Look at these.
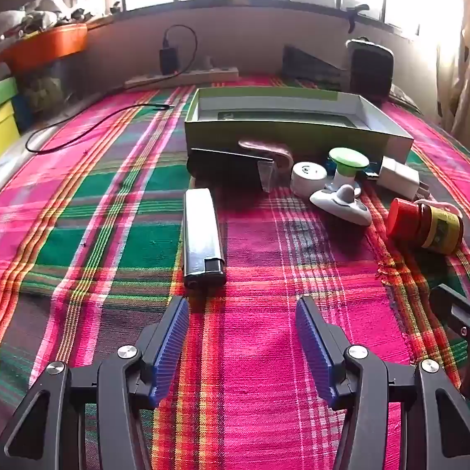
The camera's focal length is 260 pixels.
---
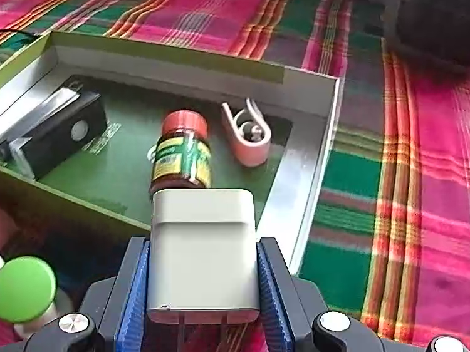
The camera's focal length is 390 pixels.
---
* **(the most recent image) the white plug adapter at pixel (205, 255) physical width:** 3.1 centimetres.
